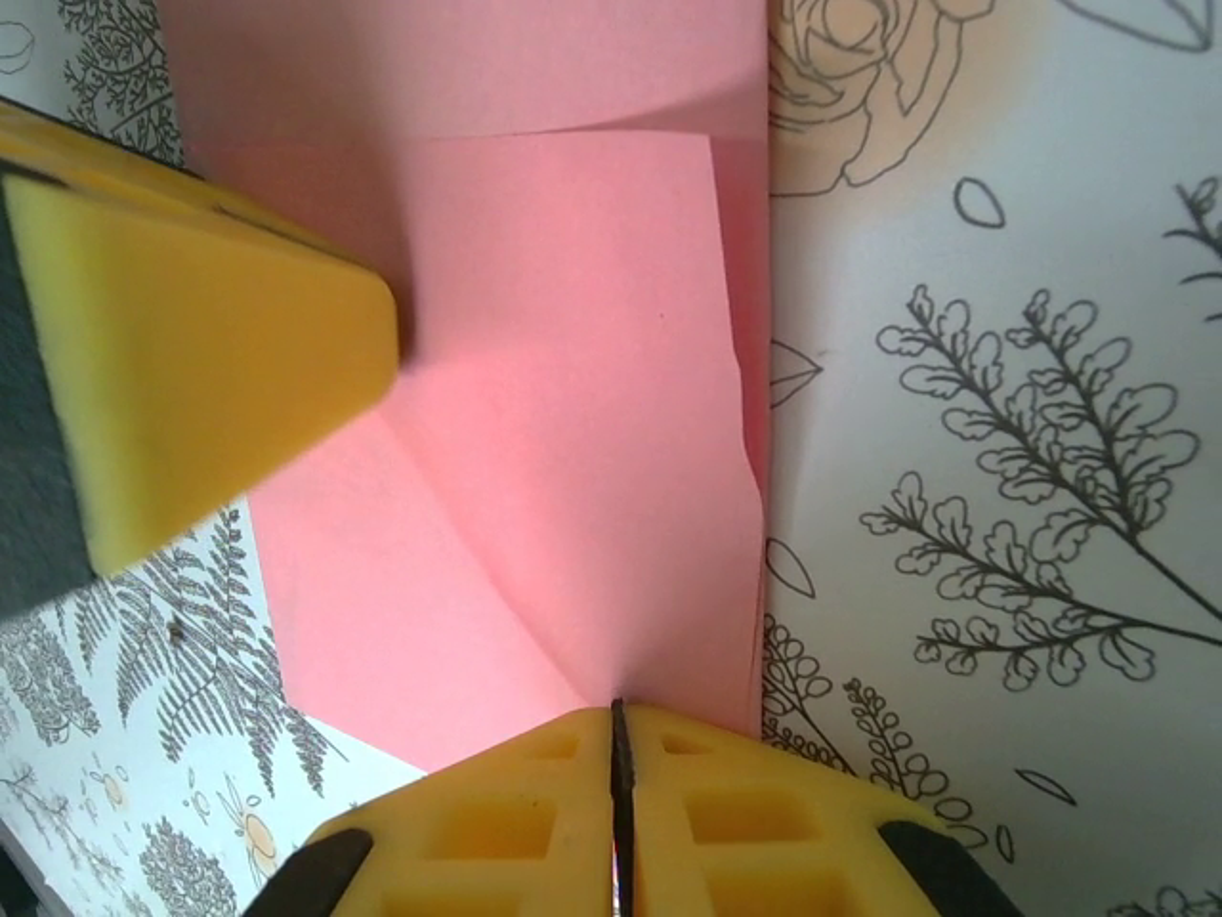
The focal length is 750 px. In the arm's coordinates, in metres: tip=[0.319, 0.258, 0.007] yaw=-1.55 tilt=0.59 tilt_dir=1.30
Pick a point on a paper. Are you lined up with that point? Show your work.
Paper: pixel (995, 625)
Where the gripper would land: (626, 741)
Gap right in the picture ≈ 0.040 m
Gap up in the picture ≈ 0.026 m
Picture right, in the arm's axes = (cos(yaw), sin(yaw)) = (cos(-1.55), sin(-1.55)) = (0.021, -1.000)
Picture up, in the arm's axes = (-sin(yaw), cos(yaw)) = (1.000, 0.021)
Move = gap right × picture right + gap up × picture up = 0.040 × (0.021, -1.000) + 0.026 × (1.000, 0.021) = (0.027, -0.039) m
New position = tip + move = (0.319, 0.258) + (0.027, -0.039) = (0.346, 0.219) m
Length of the move = √(0.027² + (-0.039)²) = 0.047 m
Lined up (within 0.02 m)? 0.047 ≥ 0.02, so no
